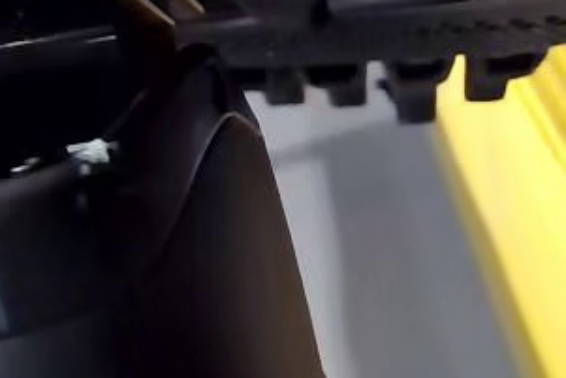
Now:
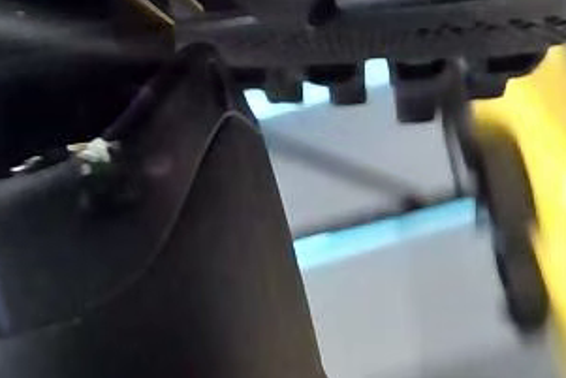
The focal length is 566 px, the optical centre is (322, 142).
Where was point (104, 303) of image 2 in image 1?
on the gripper
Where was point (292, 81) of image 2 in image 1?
on the gripper
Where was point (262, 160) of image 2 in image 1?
on the gripper
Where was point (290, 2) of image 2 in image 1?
on the gripper
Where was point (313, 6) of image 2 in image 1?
on the gripper
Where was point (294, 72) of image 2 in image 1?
on the gripper
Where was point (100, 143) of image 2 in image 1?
on the gripper
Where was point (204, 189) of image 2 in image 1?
on the gripper
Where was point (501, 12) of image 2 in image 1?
on the gripper
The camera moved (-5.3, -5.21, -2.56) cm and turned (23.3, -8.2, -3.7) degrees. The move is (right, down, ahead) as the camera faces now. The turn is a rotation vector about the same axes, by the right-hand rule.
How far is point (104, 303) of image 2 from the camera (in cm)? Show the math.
Match in image 1: it moves with the camera, so can't triangulate
Estimated depth ≈ 5.2 cm
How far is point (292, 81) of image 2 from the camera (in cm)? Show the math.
Match in image 1: it moves with the camera, so can't triangulate
Estimated depth ≈ 10.5 cm
